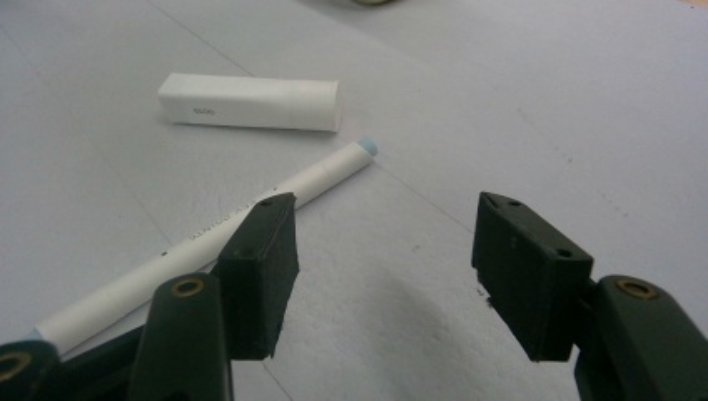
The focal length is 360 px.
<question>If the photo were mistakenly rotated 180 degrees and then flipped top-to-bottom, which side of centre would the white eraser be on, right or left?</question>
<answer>right</answer>
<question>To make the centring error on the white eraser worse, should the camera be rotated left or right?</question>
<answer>right</answer>
